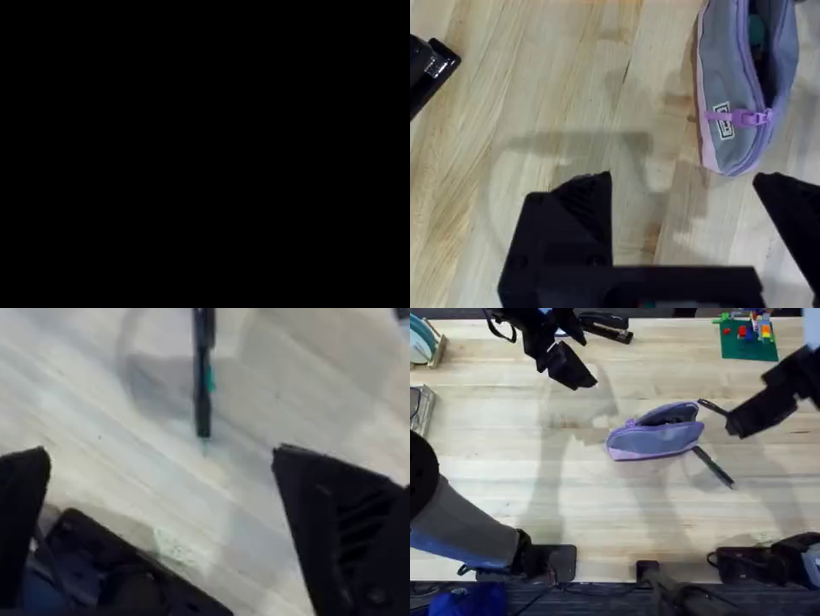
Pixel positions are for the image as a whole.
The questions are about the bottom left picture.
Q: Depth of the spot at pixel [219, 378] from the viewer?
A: ~0.402 meters
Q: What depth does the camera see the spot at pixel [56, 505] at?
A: ~0.458 meters
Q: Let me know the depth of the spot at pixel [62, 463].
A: ~0.438 meters
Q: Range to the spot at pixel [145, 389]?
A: ~0.407 meters
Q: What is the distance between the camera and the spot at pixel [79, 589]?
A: ~0.479 meters
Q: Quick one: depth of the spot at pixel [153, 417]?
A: ~0.418 meters
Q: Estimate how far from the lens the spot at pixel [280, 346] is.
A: ~0.389 meters
